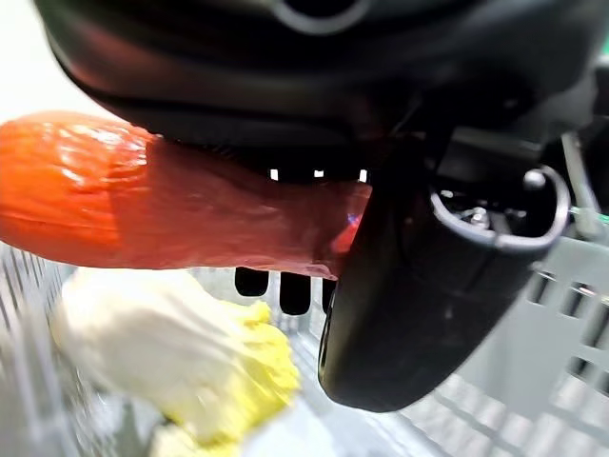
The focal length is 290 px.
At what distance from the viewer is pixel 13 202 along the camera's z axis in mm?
80

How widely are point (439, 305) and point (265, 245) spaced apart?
0.049m

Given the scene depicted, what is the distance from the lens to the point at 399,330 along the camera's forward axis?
0.223 ft

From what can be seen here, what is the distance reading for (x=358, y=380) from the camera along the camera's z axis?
0.279 ft

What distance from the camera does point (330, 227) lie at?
0.088 m

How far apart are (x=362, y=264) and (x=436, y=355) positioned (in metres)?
0.028

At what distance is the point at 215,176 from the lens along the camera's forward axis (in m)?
0.079

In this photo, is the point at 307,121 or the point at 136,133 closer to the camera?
the point at 307,121

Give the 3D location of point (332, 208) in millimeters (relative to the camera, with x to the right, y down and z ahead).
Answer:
(4, -9, 88)

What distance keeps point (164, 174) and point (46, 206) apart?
0.035 metres

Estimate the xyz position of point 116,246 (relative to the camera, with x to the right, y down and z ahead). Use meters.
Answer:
(-0.057, 0.002, 0.082)

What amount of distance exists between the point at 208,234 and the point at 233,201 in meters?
0.012

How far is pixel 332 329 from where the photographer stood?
86 millimetres

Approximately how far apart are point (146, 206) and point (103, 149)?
0.84 inches

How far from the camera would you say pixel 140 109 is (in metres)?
0.060

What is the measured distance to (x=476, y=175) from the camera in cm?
5.6

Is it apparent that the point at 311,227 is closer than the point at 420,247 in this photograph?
No

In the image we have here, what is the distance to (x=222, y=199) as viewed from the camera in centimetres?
7.9

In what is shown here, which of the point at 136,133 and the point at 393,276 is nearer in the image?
the point at 393,276

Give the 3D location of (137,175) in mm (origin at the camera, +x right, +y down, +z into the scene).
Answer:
(-49, -17, 79)

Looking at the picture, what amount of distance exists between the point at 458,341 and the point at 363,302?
0.022 metres
